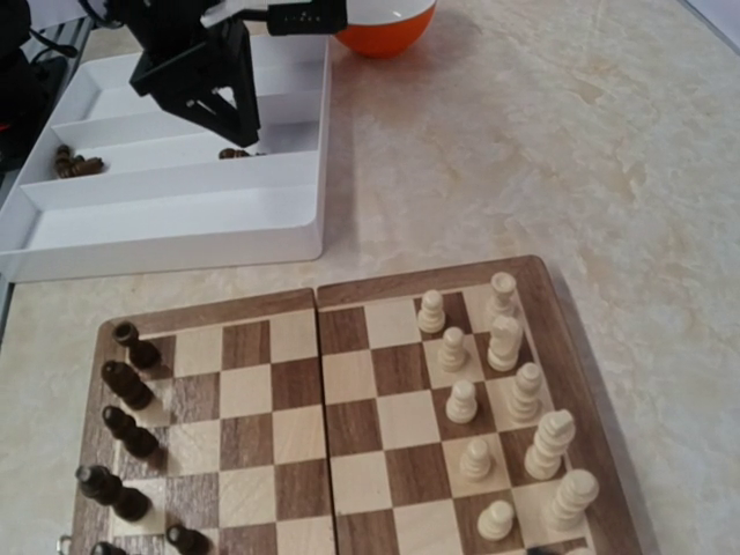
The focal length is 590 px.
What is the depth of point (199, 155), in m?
0.497
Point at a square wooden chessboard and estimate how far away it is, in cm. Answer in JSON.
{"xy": [306, 434], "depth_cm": 30.7}
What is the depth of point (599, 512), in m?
0.265
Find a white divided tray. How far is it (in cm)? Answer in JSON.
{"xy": [168, 207], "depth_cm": 46.1}
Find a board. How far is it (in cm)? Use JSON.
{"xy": [405, 502], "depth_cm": 27.9}
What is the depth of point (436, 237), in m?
0.415
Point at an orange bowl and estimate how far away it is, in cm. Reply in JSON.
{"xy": [384, 28], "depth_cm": 50.8}
